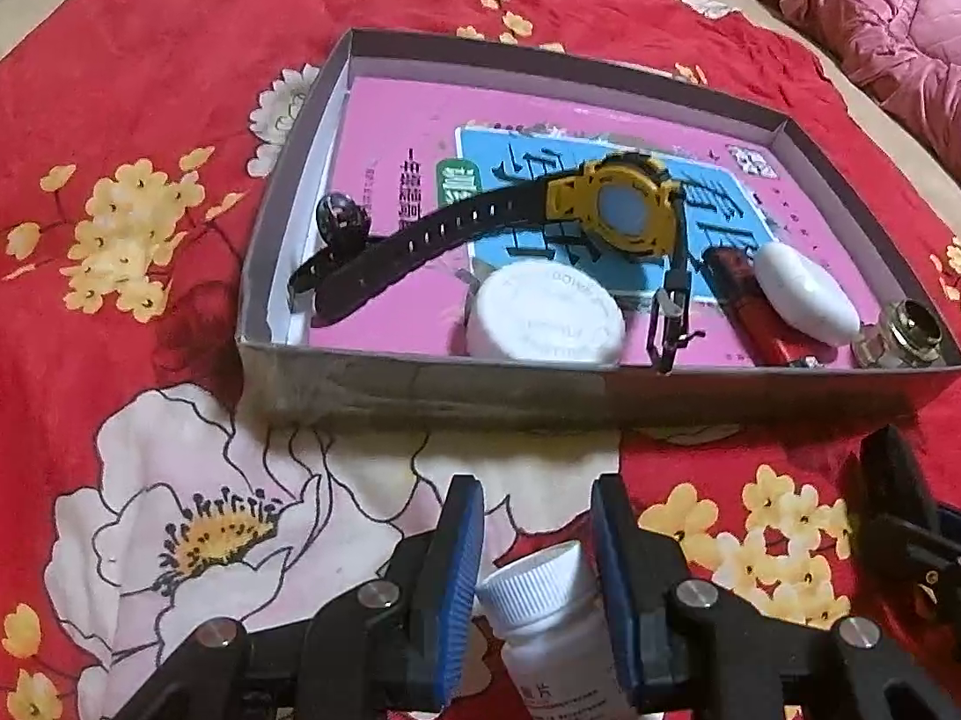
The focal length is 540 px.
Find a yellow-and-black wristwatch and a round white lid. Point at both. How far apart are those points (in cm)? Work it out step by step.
Yellow-and-black wristwatch: at (617, 204), depth ≈ 20.6 cm
Round white lid: at (546, 323), depth ≈ 16.6 cm
Offset across the image ≈ 5.7 cm
Depth offset = 20.6 − 16.6 = 4.0 cm
Straight-line distance = √(offset across the image² + depth offset²) = √(5.7² + 4.0²) = 7.0 cm
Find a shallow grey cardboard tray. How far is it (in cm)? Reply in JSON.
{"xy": [406, 380], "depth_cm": 13.8}
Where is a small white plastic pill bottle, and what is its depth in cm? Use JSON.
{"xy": [560, 643], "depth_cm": 9.1}
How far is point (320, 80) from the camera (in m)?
0.21
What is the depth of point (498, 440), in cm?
16.3
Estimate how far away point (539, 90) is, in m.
0.30
